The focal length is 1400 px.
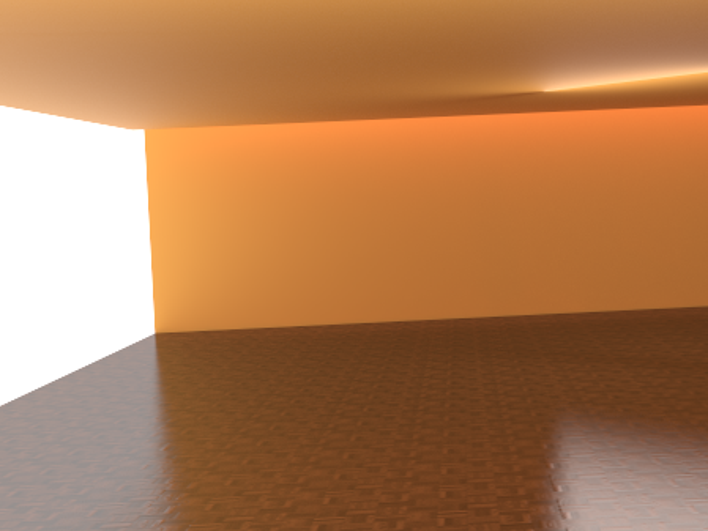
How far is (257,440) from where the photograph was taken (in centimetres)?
650

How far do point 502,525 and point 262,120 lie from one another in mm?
6872

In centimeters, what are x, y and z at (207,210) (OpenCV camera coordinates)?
(-124, -47, 1212)

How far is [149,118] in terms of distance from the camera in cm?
1026

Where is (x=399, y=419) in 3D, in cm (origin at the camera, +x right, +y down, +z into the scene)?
(22, 75, 682)

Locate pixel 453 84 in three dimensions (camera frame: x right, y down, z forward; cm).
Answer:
(57, -105, 805)

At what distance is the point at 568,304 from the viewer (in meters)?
11.9

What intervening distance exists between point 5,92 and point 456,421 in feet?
9.59

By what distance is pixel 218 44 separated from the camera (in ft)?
18.3

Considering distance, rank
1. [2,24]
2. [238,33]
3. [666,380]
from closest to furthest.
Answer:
[2,24] → [238,33] → [666,380]

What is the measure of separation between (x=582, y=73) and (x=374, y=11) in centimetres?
312

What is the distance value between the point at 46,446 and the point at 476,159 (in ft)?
19.8

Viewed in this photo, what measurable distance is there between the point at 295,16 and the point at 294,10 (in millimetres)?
161

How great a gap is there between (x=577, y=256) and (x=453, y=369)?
363 cm

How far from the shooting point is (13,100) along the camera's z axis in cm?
802

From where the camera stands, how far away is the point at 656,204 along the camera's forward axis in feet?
38.8

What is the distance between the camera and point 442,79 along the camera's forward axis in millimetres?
7679

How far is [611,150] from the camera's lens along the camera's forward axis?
11.8 meters

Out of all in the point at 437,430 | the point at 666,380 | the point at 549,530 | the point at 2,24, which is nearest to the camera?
the point at 549,530

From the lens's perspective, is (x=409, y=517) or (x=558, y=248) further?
(x=558, y=248)

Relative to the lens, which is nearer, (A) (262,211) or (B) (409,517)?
(B) (409,517)

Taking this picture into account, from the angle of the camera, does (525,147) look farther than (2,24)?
Yes

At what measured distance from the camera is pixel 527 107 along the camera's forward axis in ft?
35.2
